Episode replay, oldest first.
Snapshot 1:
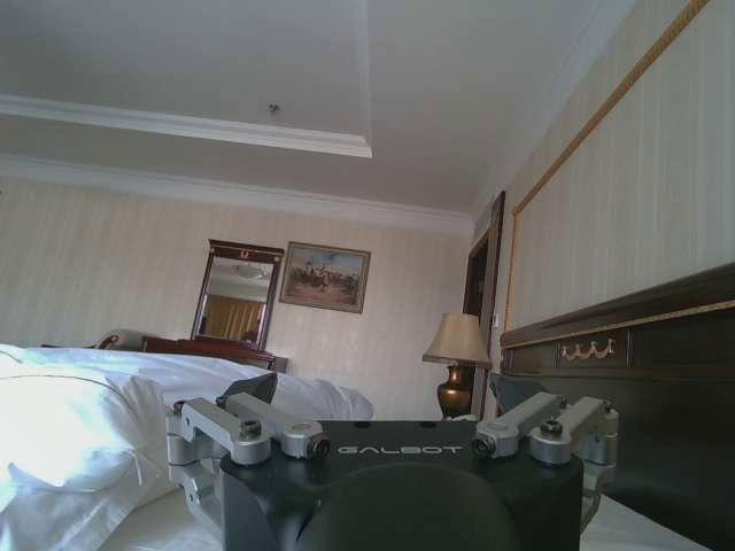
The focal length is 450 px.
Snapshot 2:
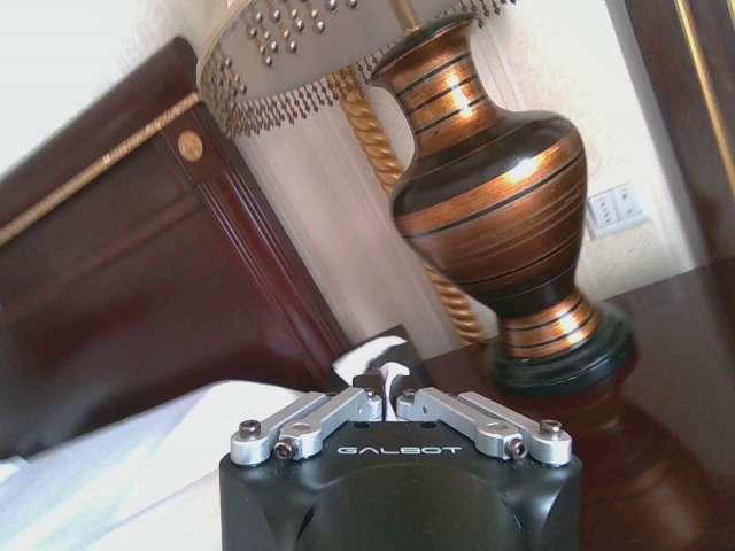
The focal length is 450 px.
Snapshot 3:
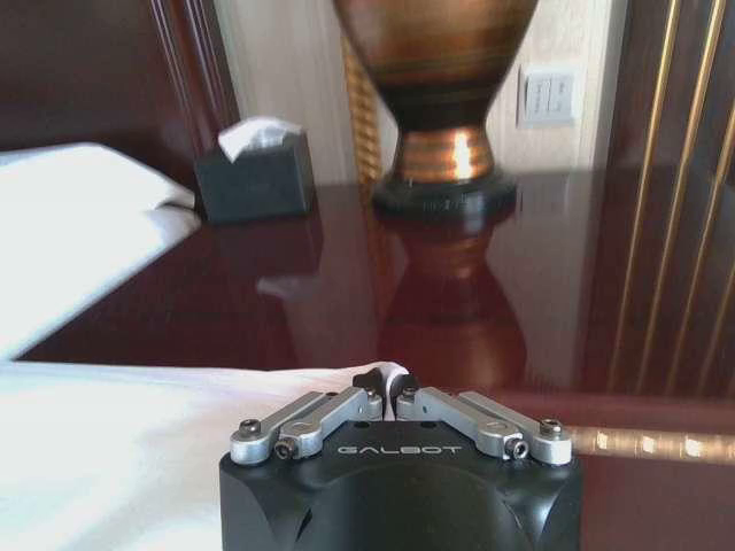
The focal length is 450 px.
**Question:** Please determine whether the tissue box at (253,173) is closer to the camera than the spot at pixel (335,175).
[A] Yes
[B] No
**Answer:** A

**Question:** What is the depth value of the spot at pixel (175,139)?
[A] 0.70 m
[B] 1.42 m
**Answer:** A

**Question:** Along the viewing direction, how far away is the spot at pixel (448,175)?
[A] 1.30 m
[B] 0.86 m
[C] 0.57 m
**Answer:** C

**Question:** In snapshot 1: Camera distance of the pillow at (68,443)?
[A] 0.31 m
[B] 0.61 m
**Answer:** B

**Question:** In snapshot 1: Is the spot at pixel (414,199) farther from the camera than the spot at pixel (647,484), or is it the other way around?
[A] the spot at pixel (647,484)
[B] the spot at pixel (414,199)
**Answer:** B

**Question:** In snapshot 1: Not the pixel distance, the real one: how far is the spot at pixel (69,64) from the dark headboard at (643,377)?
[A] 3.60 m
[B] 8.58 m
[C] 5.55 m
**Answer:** A

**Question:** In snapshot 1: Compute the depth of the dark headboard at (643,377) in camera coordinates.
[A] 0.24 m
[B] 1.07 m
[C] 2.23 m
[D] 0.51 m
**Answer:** B

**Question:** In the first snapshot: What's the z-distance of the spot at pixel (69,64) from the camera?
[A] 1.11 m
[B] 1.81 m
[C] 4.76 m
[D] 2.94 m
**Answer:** D

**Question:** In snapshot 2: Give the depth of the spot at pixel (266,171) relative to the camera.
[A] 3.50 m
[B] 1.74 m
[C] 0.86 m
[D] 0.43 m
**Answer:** C

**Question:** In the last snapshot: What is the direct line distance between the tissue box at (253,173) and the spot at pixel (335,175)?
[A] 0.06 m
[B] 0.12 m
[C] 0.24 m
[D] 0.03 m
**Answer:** C

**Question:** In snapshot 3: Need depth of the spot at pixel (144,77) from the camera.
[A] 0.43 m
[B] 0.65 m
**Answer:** B

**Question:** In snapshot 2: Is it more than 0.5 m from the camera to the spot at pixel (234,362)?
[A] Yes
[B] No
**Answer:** A

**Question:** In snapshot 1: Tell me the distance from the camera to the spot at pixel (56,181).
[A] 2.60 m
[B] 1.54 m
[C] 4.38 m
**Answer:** C

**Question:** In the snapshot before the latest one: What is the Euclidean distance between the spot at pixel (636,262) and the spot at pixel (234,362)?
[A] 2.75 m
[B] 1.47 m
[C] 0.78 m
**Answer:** C

